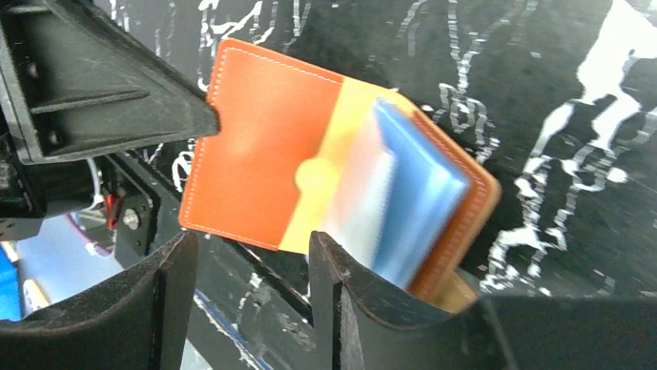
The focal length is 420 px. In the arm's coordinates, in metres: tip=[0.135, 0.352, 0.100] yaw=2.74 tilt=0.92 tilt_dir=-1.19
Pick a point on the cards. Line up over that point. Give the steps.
Cards: at (401, 187)
Going straight down, the gripper lands at: (348, 200)
Error right in the image ≈ 0.031 m
Error up in the image ≈ 0.014 m
Image right, in the arm's axes = (cos(yaw), sin(yaw)) = (cos(2.74), sin(2.74)) = (-0.920, 0.391)
Image up, in the arm's axes = (-sin(yaw), cos(yaw)) = (-0.391, -0.920)
Move = error right × image right + error up × image up = 0.031 × (-0.920, 0.391) + 0.014 × (-0.391, -0.920) = (-0.034, -0.001) m
Target = tip + move = (0.135, 0.352) + (-0.034, -0.001) = (0.101, 0.351) m
Length of the move = √((-0.034)² + (-0.001)²) = 0.034 m
Lined up already (within 0.02 m)? 0.034 ≥ 0.02, so no
